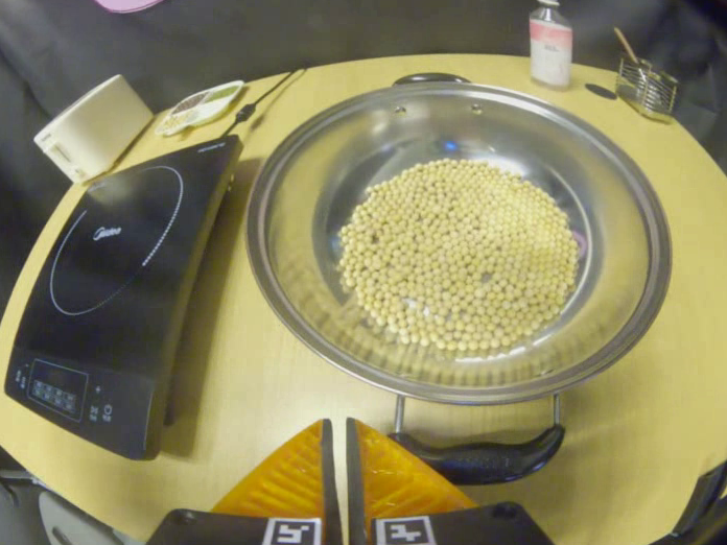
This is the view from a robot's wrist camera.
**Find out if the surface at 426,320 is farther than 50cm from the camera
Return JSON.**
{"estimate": false}

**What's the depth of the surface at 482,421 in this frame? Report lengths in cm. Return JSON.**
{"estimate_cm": 18.1}

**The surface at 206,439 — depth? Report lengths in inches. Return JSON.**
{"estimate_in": 7.8}

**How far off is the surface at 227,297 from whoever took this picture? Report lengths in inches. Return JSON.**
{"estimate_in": 10.4}

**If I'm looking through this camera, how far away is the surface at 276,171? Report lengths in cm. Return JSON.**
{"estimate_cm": 23.2}

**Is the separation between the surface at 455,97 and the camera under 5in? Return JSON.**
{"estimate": false}

